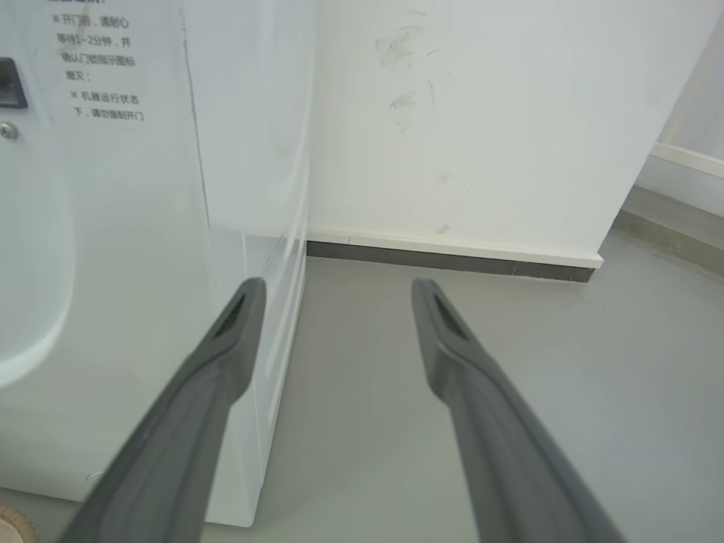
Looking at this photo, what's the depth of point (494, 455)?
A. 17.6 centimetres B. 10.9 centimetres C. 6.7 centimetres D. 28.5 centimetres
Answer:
C.
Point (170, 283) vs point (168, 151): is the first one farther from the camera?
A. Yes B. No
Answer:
A.
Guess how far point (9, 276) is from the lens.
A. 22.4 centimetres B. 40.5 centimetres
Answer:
A.
